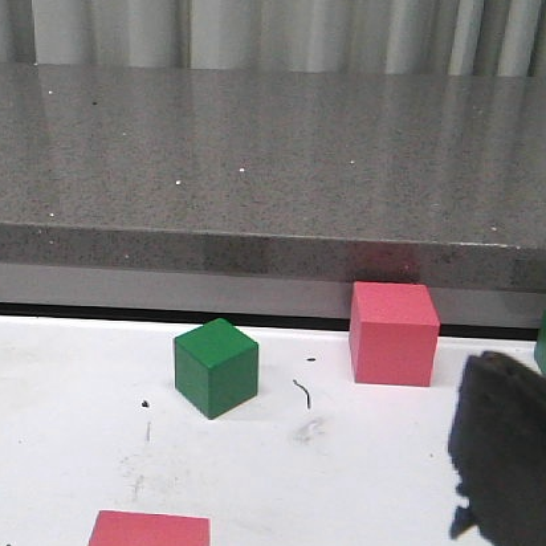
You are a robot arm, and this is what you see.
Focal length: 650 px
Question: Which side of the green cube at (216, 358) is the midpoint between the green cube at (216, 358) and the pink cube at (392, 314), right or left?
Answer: right

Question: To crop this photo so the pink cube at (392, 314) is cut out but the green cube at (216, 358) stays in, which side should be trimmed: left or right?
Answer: right

